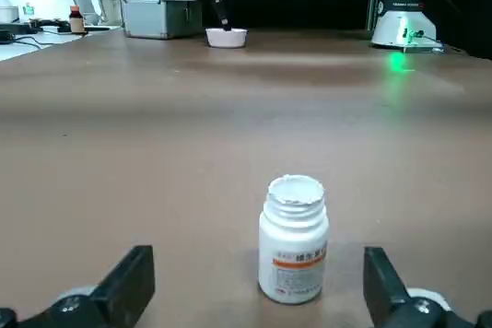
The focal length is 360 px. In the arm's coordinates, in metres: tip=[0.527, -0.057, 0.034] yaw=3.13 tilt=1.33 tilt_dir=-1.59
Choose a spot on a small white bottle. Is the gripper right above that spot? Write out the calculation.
Small white bottle: at (293, 217)
Where the gripper would land: (261, 312)
Error right in the image: about 0.014 m
Error up in the image: about 0.010 m
Image right, in the arm's axes = (cos(yaw), sin(yaw)) = (cos(3.13), sin(3.13)) = (-1.000, 0.012)
Image up, in the arm's axes = (-sin(yaw), cos(yaw)) = (-0.012, -1.000)
Move = error right * image right + error up * image up = 0.014 * (-1.000, 0.012) + 0.010 * (-0.012, -1.000) = (-0.014, -0.010) m
Target = tip + move = (0.527, -0.057) + (-0.014, -0.010) = (0.513, -0.067) m
Length of the move = sqrt((-0.014)^2 + (-0.010)^2) = 0.017 m
Lined up (within 0.02 m)? 0.017 < 0.02, so yes
